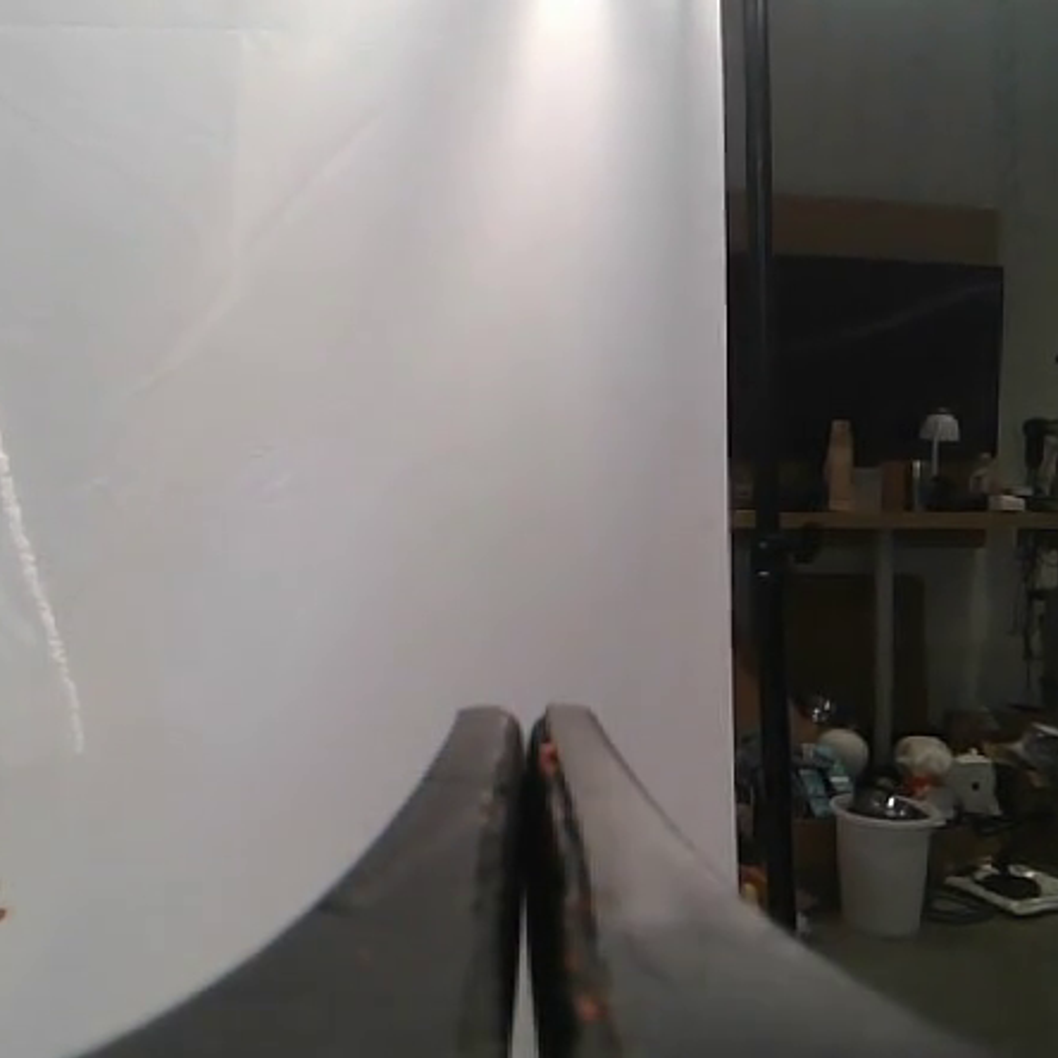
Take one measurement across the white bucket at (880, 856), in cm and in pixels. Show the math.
True size ≈ 28.0 cm
Opposite edges: (872, 932), (886, 821)
Size in the image = √((886 − 872)² + (932 − 821)²) = 112 px
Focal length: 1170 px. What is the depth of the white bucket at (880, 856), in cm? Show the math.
Depth = focal length × true size / size in the image = 1170 × 28.0 / 112 = 292.5 cm
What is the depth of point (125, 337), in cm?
66.2
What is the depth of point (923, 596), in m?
3.566
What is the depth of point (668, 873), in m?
0.083
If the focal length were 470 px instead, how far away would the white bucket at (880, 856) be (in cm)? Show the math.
Depth = focal length × true size / size in the image = 470 × 28.0 / 112 = 117.5 cm
